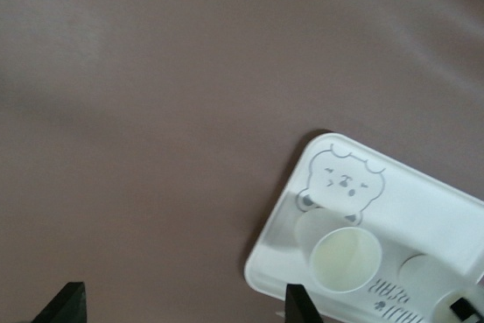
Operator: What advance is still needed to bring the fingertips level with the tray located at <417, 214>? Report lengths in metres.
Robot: ~0.270 m
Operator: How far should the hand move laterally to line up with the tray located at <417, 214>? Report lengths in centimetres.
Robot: right 28.1 cm
